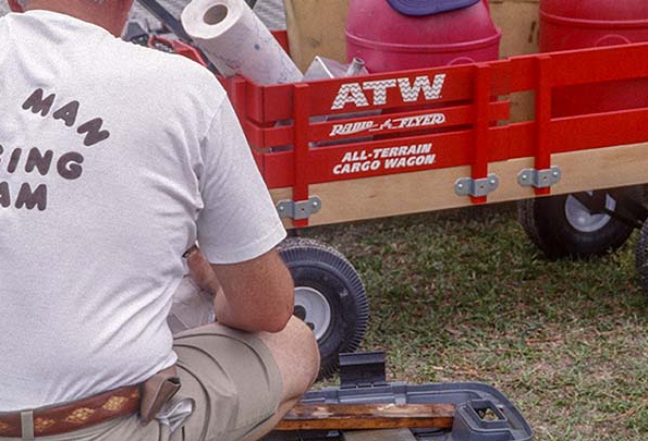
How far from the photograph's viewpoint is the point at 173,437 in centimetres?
255

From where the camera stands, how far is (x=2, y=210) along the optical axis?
90.1 inches

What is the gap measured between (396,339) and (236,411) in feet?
4.34

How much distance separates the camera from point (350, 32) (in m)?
3.79

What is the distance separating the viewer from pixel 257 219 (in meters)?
2.44

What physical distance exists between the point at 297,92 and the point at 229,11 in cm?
26

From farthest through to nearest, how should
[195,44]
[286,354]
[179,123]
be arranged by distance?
[195,44]
[286,354]
[179,123]

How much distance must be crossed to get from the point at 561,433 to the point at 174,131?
59.4 inches

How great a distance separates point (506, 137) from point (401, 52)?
34cm

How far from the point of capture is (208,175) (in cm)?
240

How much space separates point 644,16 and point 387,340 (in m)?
1.09

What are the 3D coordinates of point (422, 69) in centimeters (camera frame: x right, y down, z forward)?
(24, -38, 362)

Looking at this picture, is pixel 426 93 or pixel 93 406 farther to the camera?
pixel 426 93

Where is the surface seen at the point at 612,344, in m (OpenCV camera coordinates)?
(0.76, 0.33, 3.91)

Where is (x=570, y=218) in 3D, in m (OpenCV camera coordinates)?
(0.74, -0.01, 4.41)

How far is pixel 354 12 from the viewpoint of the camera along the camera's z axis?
3784 millimetres

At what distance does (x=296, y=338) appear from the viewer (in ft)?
9.22

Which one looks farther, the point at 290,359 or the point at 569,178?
the point at 569,178

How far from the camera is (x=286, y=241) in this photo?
366 centimetres

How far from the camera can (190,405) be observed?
8.41 feet

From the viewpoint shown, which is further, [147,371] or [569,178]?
[569,178]

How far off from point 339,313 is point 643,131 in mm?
938

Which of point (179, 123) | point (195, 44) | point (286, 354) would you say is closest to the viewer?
point (179, 123)
